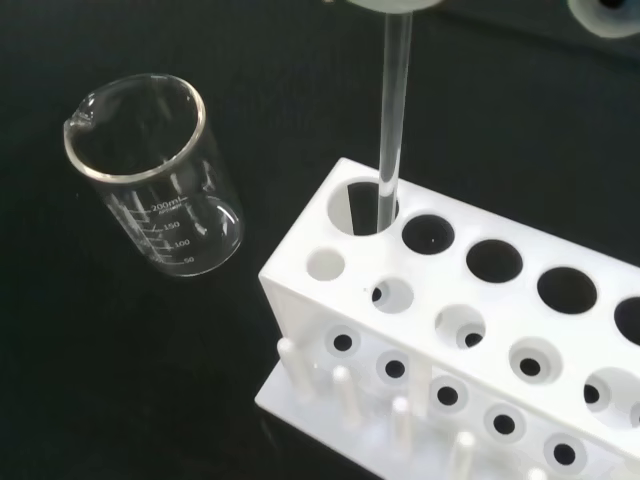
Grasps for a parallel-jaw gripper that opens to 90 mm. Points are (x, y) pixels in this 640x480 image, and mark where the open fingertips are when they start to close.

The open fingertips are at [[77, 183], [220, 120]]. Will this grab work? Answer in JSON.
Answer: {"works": true}

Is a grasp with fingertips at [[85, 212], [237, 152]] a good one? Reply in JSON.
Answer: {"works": true}

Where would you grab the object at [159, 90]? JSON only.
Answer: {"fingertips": [[73, 199], [232, 125]]}

